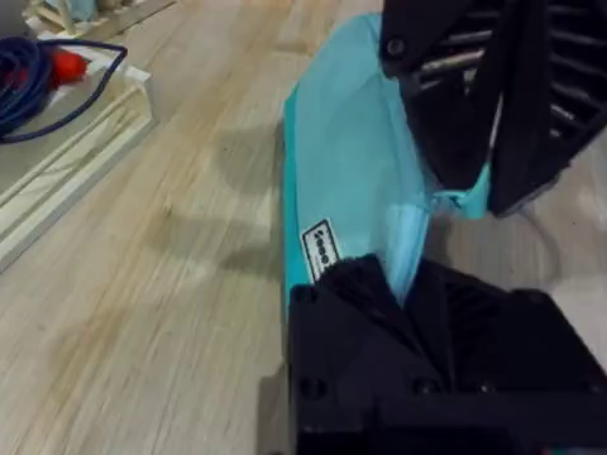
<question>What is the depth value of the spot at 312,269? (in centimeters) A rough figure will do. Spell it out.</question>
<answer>Twenty-one centimetres</answer>
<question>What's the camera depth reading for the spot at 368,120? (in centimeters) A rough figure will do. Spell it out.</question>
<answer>Twenty centimetres</answer>
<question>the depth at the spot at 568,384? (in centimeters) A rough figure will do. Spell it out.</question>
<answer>Thirteen centimetres</answer>
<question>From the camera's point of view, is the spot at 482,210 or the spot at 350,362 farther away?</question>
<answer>The spot at 482,210</answer>
